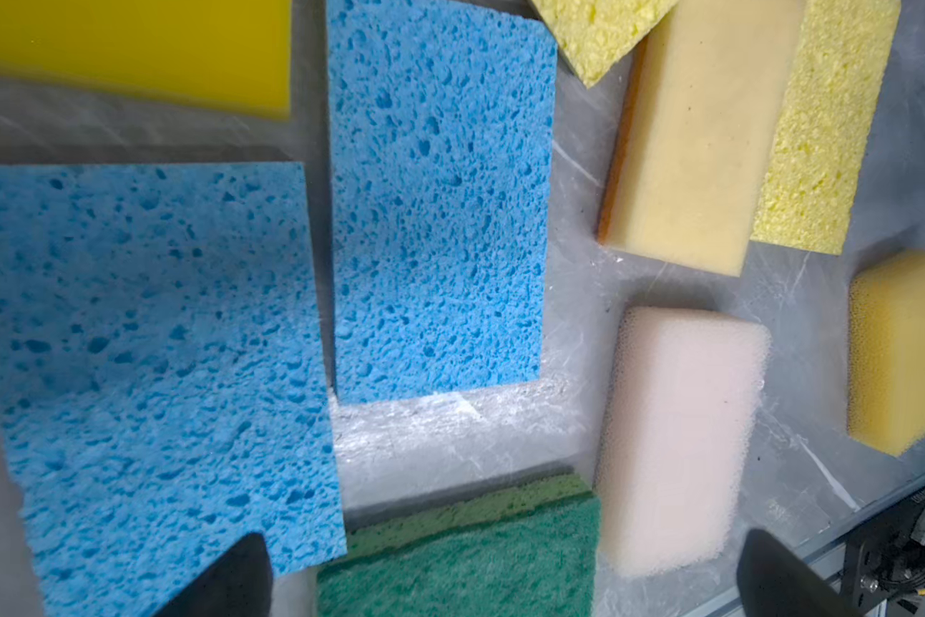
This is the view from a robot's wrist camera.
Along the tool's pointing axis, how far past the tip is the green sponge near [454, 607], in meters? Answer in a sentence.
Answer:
In the pointing direction, the distance still to close between the jaws and the green sponge near [454, 607] is 0.050 meters.
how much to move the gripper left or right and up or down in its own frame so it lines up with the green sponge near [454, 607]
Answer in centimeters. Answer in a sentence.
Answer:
It's 1.8 centimeters to the left and 9.5 centimeters down in the gripper's frame.
